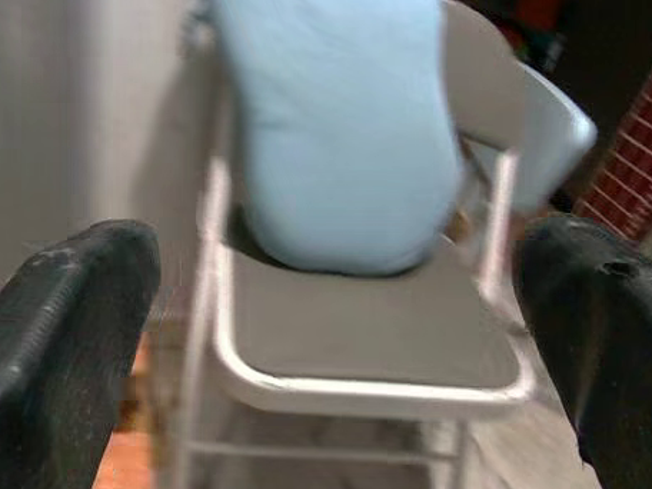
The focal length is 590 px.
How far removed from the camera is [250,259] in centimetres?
75.4

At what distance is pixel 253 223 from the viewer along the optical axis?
72.0 centimetres

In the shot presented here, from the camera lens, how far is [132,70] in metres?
0.773

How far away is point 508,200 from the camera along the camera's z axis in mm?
828

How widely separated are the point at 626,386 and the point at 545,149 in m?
0.862

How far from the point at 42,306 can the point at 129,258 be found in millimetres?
22

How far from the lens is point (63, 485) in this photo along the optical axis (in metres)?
0.068

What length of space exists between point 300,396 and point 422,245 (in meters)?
0.277

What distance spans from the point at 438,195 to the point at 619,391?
0.699 m

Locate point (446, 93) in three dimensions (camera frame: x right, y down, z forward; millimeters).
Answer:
(164, -206, 790)

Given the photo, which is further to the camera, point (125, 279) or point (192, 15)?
point (192, 15)

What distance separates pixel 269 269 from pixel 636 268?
681 mm

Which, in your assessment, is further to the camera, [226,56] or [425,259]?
[425,259]

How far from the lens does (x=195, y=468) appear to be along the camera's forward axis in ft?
2.947

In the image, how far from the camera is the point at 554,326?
9.1 cm

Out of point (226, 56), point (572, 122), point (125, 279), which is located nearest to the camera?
point (125, 279)

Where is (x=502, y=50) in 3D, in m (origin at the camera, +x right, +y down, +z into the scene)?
(0.246, -0.271, 0.808)

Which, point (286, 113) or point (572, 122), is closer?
point (286, 113)

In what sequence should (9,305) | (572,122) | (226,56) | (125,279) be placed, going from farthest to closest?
(572,122), (226,56), (125,279), (9,305)

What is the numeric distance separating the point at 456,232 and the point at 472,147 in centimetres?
13.8

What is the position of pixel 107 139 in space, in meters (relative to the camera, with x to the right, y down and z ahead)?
(-0.315, -0.152, 0.816)

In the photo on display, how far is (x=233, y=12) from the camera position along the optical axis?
642 millimetres

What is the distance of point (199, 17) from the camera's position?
67.3 cm
